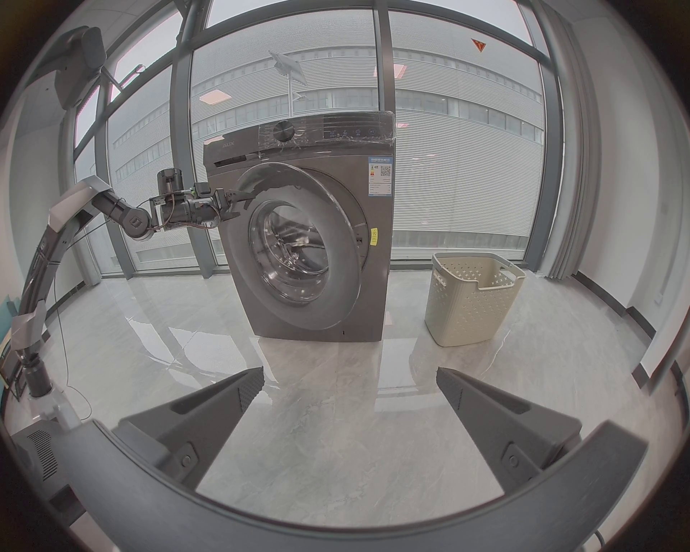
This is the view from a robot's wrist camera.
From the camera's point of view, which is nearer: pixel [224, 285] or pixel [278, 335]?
pixel [278, 335]
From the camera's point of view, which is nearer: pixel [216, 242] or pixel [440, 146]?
pixel [440, 146]
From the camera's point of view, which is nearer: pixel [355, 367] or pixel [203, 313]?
pixel [355, 367]
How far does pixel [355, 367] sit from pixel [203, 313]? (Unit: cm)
98.0
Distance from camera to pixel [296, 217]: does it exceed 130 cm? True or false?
False.
